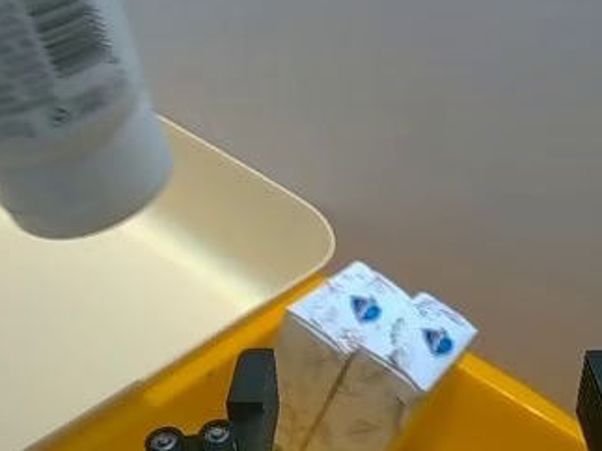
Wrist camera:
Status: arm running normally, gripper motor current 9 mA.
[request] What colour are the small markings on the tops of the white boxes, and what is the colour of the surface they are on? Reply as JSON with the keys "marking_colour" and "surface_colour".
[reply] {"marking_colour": "blue", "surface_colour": "white"}
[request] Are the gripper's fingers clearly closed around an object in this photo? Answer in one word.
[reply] No
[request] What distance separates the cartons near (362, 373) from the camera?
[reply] about 31.7 cm
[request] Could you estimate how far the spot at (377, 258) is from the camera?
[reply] about 44.3 cm
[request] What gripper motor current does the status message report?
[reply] 9 mA
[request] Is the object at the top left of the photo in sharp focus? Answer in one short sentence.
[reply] No, the object at the top left is blurry.
